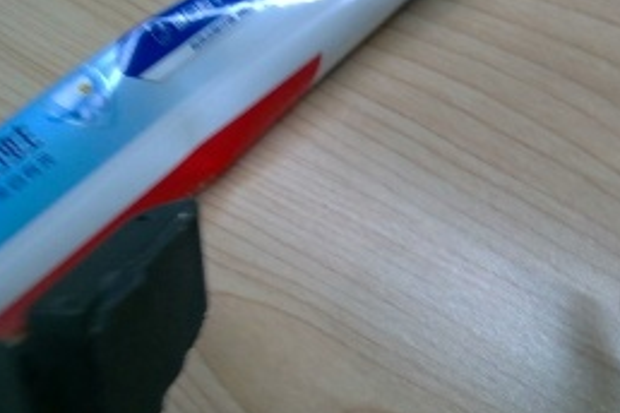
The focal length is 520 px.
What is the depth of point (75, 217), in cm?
11.9
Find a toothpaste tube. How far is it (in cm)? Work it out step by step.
Pixel: (147, 118)
Edges: (111, 47), (210, 176)
Size in the image = √((210 − 111)² + (176 − 47)²) = 163 px
Actual size ≈ 4.0 cm
Distance from the camera = focal length × actual size / size in the image = 520 × 4.0 / 163 = 12.8 cm
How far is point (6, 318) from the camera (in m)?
0.115
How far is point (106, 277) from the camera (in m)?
0.068
